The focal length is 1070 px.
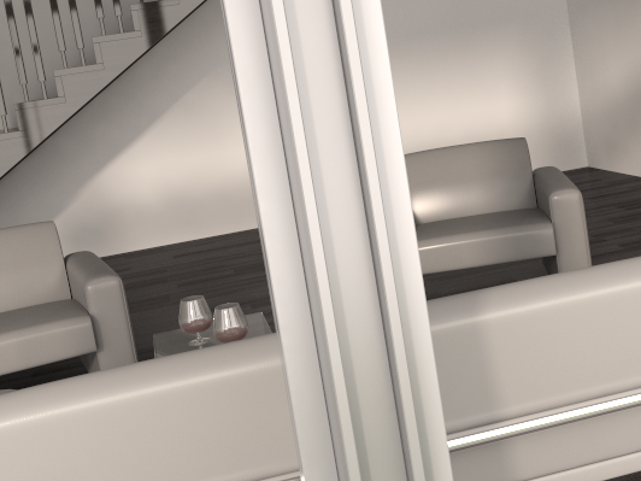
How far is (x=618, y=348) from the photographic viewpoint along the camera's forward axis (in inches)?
91.6

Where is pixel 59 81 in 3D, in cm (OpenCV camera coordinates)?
(-169, -104, 710)

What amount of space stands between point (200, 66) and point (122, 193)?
1125 mm

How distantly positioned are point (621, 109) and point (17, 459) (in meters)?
6.65

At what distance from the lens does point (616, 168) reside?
8.27 m

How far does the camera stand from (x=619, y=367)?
2348 mm

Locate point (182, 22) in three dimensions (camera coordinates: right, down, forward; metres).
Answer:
(-1.04, -1.65, 8.14)

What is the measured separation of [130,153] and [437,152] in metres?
3.58

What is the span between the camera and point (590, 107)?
28.0 ft

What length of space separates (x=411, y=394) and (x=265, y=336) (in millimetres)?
621

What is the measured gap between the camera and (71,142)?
8.14 meters

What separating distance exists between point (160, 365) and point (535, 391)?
2.63 ft

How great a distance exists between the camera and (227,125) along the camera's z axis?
831cm

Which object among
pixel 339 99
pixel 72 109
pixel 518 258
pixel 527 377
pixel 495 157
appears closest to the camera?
pixel 339 99

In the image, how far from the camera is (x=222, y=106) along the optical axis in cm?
828

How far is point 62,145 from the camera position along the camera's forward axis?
8132 millimetres

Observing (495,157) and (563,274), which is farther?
(495,157)

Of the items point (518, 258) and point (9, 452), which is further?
point (518, 258)

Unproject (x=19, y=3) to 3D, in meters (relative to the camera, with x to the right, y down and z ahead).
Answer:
(-2.18, -1.73, 7.93)

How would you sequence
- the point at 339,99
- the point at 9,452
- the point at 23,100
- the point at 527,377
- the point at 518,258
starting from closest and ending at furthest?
the point at 339,99, the point at 9,452, the point at 527,377, the point at 518,258, the point at 23,100

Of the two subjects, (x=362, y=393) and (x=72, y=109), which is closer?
(x=362, y=393)

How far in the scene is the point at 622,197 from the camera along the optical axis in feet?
23.5

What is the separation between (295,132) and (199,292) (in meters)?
4.88
